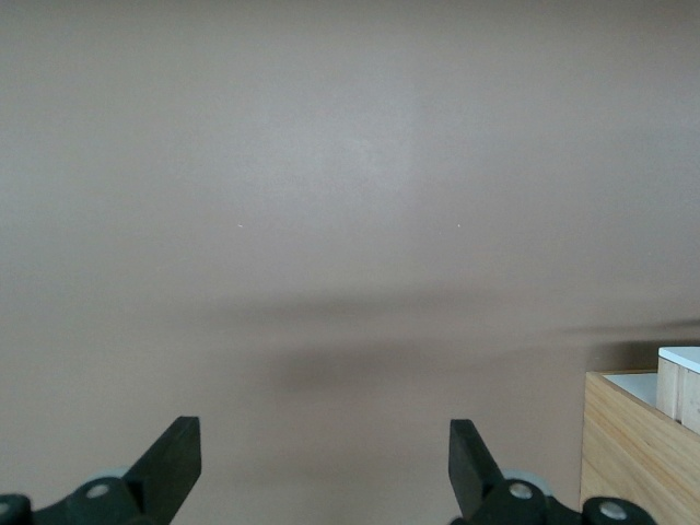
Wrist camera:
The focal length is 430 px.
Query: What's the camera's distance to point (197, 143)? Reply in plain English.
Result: From the viewpoint of this photo, point (197, 143) is 51.7 cm away.
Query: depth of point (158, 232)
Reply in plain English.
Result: Point (158, 232) has a depth from the camera of 53.2 cm.
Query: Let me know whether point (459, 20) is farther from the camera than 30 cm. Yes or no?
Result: yes
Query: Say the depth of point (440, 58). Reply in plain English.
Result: Seen from the camera, point (440, 58) lies at a depth of 50.8 cm.
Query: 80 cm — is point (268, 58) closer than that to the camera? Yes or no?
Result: yes
